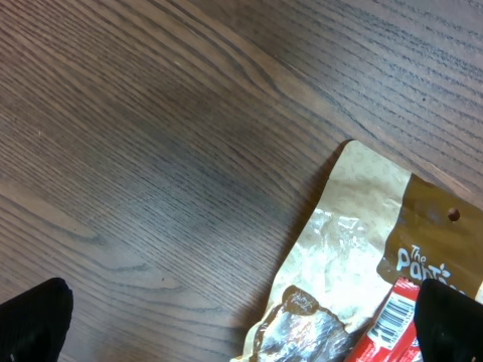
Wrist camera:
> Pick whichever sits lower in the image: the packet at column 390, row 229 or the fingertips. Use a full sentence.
In the image, the fingertips appear lower than the packet at column 390, row 229.
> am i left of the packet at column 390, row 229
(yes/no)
yes
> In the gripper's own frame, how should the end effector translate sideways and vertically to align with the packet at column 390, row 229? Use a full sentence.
In the gripper's frame, pointing the fingers straight at the packet at column 390, row 229 calls for a shift of 0.088 m right and 0.034 m down.
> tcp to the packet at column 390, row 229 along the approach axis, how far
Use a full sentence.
The forward offset of the packet at column 390, row 229 from the gripper's fingertips along the gripper's pointing direction is 0.085 m.
